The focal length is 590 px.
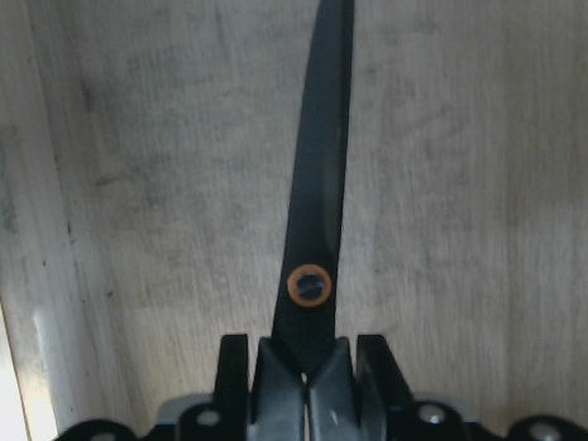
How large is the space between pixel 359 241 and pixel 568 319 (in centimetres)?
7.9

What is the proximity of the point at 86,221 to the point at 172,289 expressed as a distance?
0.130 ft

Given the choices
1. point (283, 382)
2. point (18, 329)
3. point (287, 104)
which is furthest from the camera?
point (287, 104)

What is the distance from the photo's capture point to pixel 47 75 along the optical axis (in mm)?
200

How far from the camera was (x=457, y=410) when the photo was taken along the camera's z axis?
0.113m

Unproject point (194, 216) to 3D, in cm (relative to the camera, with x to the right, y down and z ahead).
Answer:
(-3.6, -0.1, 20.9)

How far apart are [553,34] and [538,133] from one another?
3.2 centimetres

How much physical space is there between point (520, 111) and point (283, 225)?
8.8 centimetres

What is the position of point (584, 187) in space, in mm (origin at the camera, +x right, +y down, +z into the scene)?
(98, -11, 205)

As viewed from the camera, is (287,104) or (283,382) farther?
(287,104)

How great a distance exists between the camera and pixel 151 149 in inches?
8.05

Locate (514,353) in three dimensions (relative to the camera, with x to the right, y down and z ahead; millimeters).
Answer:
(79, 48, 216)

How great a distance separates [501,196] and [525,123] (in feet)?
0.084

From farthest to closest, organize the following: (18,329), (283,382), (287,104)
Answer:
(287,104), (18,329), (283,382)

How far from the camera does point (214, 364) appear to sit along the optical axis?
0.717 ft

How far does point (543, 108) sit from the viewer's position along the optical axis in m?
0.200

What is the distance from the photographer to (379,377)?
130mm

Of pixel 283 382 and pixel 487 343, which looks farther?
pixel 487 343

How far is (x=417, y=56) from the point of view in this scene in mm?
197

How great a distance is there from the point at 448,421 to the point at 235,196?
118 millimetres

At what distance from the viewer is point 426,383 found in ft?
0.718

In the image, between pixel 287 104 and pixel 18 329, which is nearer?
pixel 18 329

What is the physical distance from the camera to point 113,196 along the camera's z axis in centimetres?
20.8
